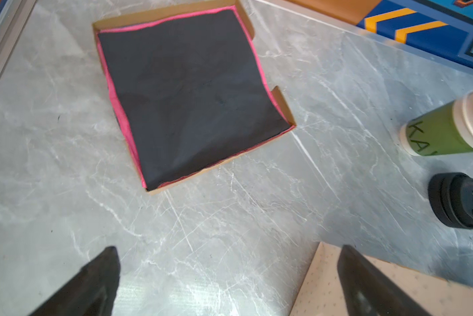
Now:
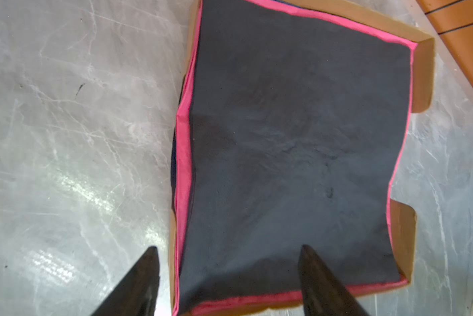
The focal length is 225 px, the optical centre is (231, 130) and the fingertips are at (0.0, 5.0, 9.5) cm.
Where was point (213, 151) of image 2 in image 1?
[136, 106]
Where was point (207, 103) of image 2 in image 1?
[124, 87]
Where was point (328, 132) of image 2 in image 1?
[201, 69]
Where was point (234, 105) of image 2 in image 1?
[140, 82]
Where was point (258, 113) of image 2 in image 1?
[155, 79]
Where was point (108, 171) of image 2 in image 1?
[91, 155]
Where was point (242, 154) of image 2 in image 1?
[155, 102]
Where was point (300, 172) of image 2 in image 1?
[194, 96]
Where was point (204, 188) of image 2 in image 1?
[138, 125]
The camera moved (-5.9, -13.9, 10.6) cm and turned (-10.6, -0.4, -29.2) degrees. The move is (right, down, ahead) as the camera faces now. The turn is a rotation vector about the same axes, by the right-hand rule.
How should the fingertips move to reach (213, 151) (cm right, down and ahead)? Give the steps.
Same point in image 1: (136, 106)
Lens distortion: small
Without the rotation = (136, 106) rotated by (10.6, 0.4, 29.2) degrees = (168, 18)
Shift in y = 18 - 151 = -133 px
Pixels from centre = 18 - 130 = -112 px
Depth = (focal length * move down - pixels from centre * move ahead) / shift = (225 * (-13.9) - (-112) * 10.6) / (-133) = (-3127.5 - (-1187.2)) / (-133) = -1940.3 / (-133) = 14.6 cm
Right of the camera ~ -1.2 cm
Down from the camera ~ 1.2 cm
From the fingertips = (right, down, depth) - fingertips = (-1.2, 1.2, 14.6) - (0.0, 5.0, 9.5) = (-1.2, -3.8, 5.1) cm
If I closed now, would that point be between the fingertips? no
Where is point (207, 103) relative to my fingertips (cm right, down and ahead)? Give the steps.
Same point in image 1: (124, 87)
Lens distortion: small
Without the rotation = (124, 87) rotated by (10.6, 0.4, 29.2) degrees = (166, -8)
Shift in y = -8 - 103 = -111 px
Pixels from centre = -8 - 130 = -138 px
Depth = (focal length * move down - pixels from centre * move ahead) / shift = (225 * (-13.9) - (-138) * 10.6) / (-111) = (-3127.5 - (-1462.8)) / (-111) = -1664.7 / (-111) = 15.0 cm
Right of the camera = (x - centre x) * depth / focal length = (207 - 231) * 15.0 / 225 = -1.6 cm
Down from the camera = (y - centre y) * depth / focal length = (103 - 130) * 15.0 / 225 = -1.8 cm
From the fingertips = (right, down, depth) - fingertips = (-1.6, -1.8, 15.0) - (0.0, 5.0, 9.5) = (-1.6, -6.8, 5.5) cm
If I closed now, would that point be between the fingertips? no
